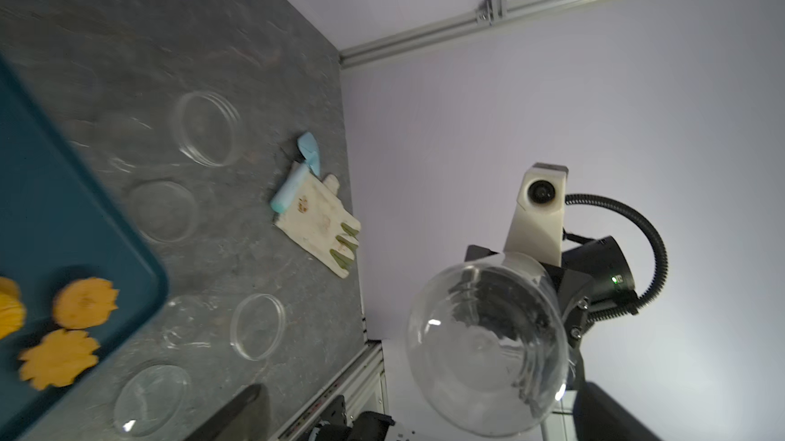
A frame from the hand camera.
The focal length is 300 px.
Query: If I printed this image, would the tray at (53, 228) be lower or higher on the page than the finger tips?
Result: higher
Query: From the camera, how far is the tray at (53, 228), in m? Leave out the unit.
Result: 0.252
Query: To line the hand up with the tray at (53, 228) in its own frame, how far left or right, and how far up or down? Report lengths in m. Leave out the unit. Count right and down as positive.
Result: -0.300, 0.025
